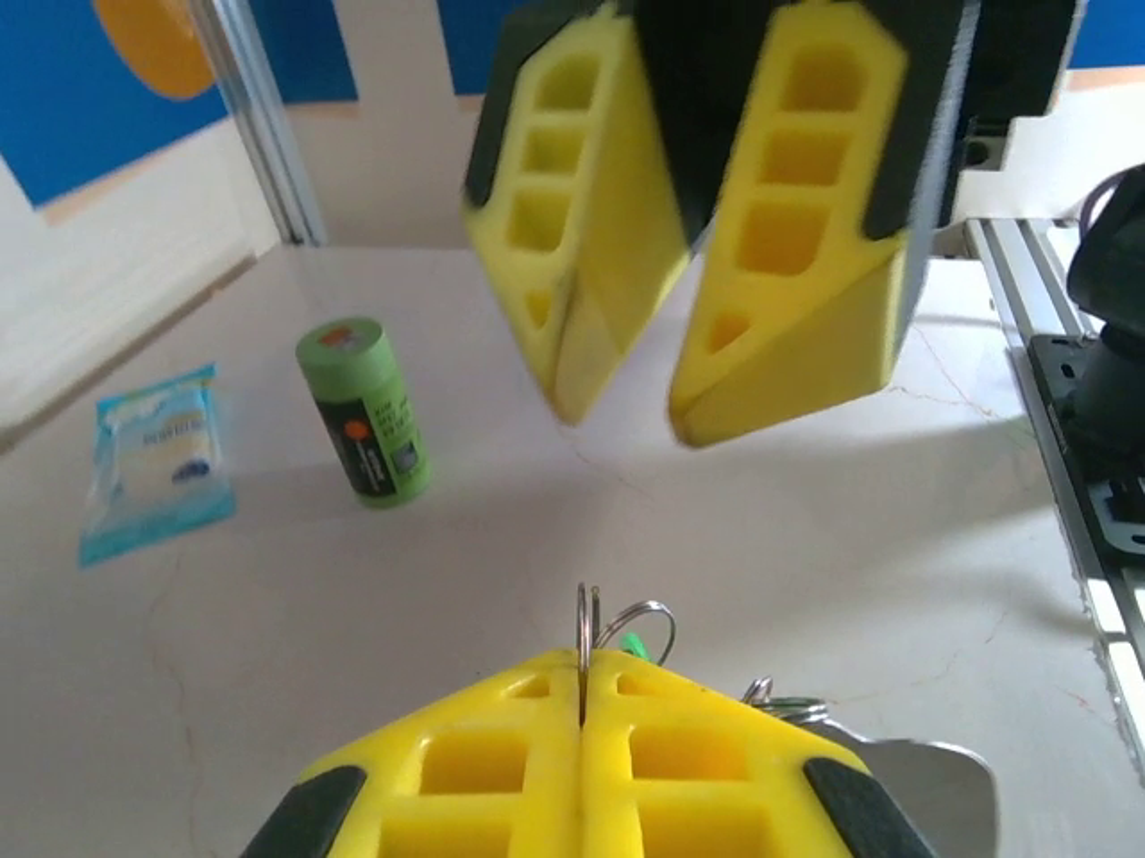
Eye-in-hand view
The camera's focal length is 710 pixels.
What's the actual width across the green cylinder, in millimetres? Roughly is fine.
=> 47
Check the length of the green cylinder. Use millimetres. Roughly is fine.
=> 114
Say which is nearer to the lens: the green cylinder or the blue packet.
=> green cylinder
